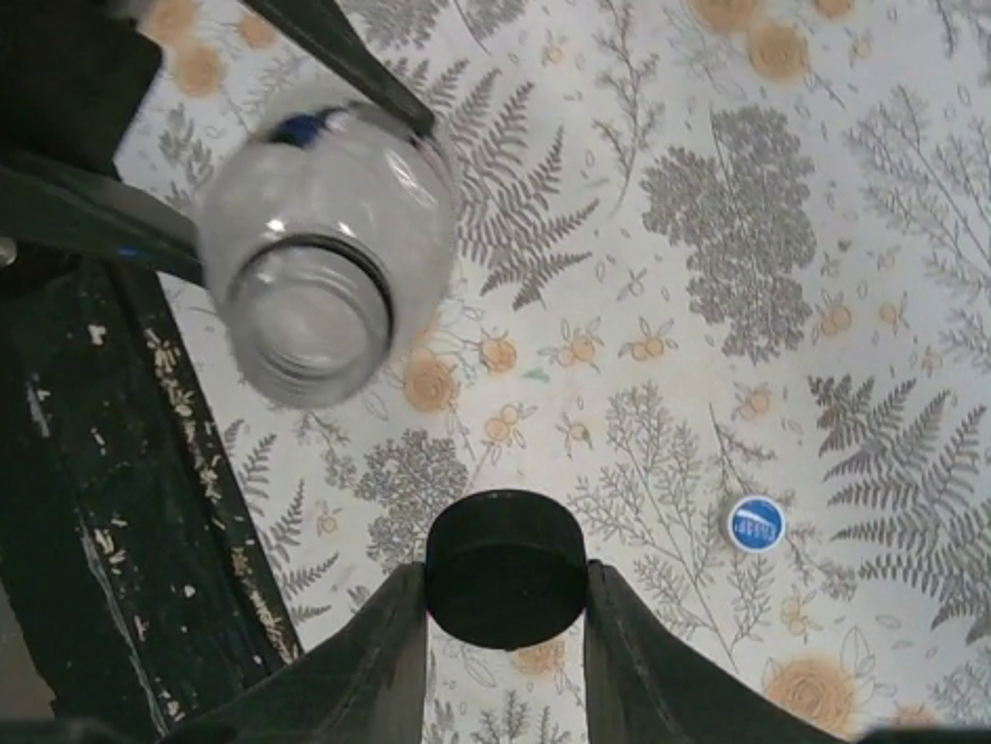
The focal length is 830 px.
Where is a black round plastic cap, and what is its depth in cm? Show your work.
Location: (504, 564)
Edge pixels: (425, 570), (586, 570)
Apparent size = 586 - 425 = 161 px
Actual size ≈ 2.7 cm
Depth = focal length × actual size / apparent size = 830 × 2.7 / 161 = 13.9 cm
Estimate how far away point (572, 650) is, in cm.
42.8
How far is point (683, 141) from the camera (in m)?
0.427
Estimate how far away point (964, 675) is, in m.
0.414
